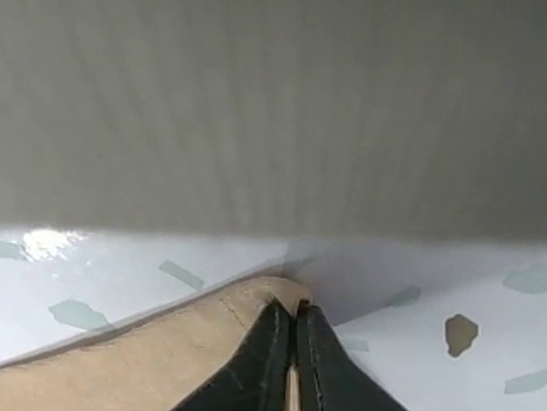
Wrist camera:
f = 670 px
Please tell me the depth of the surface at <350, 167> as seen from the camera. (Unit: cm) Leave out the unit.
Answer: 12.8
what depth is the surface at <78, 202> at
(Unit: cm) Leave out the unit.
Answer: 14.0
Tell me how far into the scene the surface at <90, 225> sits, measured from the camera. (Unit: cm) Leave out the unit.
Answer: 14.3
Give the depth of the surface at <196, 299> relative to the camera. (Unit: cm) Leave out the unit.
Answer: 15.1
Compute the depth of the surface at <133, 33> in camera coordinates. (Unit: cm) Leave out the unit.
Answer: 11.8
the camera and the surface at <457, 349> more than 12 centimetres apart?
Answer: yep
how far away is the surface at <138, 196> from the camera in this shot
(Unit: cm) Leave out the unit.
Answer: 13.7
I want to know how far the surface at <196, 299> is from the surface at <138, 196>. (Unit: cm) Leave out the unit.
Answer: 2.9
